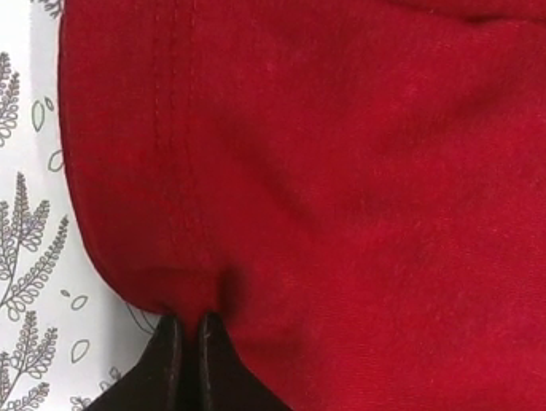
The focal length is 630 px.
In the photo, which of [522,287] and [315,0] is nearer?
[315,0]

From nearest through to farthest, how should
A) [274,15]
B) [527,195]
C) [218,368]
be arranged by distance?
[218,368] → [274,15] → [527,195]

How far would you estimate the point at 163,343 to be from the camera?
0.119m

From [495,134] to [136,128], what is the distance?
77 millimetres

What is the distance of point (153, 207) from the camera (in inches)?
5.27

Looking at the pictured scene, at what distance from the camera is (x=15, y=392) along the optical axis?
14.7 centimetres

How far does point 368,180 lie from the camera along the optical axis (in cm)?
14.0

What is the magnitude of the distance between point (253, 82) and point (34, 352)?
3.26 inches

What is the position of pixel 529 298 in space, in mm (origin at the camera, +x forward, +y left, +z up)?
(157, -61, -23)

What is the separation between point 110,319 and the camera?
0.146 m

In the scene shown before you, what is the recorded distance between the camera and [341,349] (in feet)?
0.503

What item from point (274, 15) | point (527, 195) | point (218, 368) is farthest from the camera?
point (527, 195)

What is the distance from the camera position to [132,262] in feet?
0.452

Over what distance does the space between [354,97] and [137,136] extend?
0.045 meters

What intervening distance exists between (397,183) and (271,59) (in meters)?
0.039

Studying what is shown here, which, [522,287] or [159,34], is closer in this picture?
[159,34]

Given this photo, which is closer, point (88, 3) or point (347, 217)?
point (88, 3)

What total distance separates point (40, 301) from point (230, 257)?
4.6cm

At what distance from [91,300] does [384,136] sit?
7.6cm

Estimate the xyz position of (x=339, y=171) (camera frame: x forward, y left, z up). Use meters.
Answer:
(0.139, -0.014, 0.007)

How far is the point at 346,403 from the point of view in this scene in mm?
159

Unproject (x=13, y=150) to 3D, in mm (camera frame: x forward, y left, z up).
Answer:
(130, 56, 12)

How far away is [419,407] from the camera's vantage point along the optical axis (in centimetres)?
16.2
